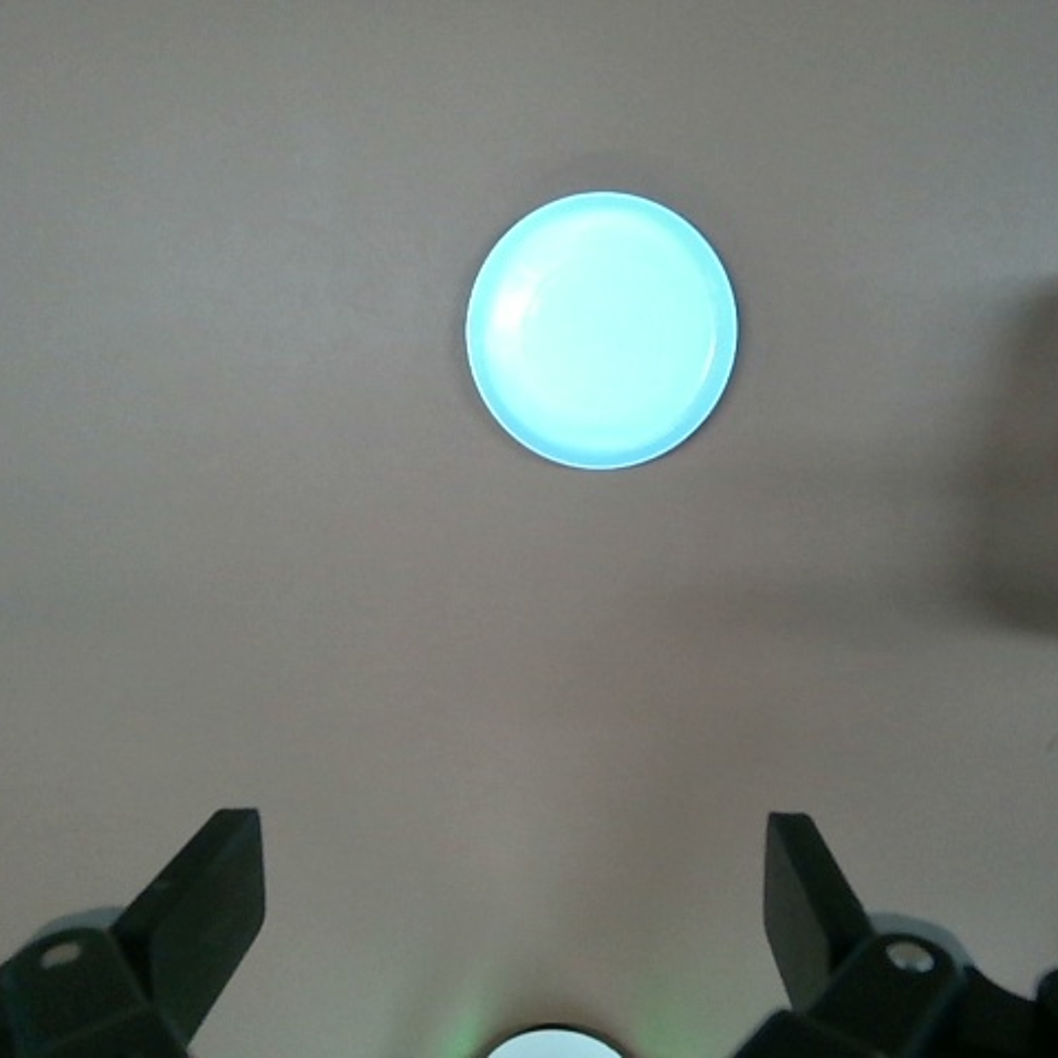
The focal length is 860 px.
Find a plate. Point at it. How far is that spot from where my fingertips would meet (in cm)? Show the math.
Where the fingertips would meet: pixel (513, 861), depth: about 16.4 cm
Plate: pixel (600, 314), depth: about 59.0 cm
Forward = object depth - fingertip depth = 59.0 - 16.4 = 42.6 cm
Right of the fingertips: about 3.4 cm
Down from the fingertips: about -21.7 cm
Total distance = sqrt(forward^2 + right^2 + down^2) = sqrt(42.6^2 + 3.4^2 + (-21.7)^2) = 47.9 cm
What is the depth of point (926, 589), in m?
0.627
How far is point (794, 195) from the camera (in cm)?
57.7
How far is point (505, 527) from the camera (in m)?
0.633
